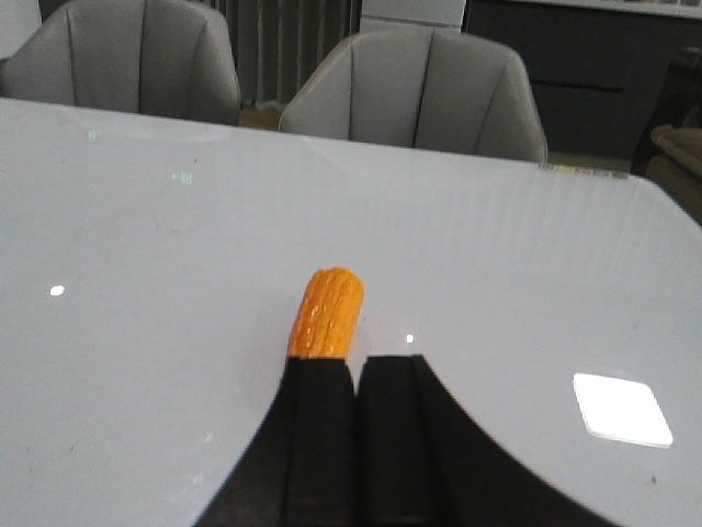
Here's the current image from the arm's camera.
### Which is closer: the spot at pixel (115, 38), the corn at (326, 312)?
The corn at (326, 312)

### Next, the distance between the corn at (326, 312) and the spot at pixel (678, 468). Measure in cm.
24.2 cm

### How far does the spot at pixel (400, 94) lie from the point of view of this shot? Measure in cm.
103.0 cm

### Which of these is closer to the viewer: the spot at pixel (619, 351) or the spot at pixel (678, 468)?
The spot at pixel (678, 468)

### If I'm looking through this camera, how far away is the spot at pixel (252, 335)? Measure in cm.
41.9 cm

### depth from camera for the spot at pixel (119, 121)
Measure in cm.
89.4 cm

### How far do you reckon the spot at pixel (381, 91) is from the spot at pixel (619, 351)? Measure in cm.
71.7 cm

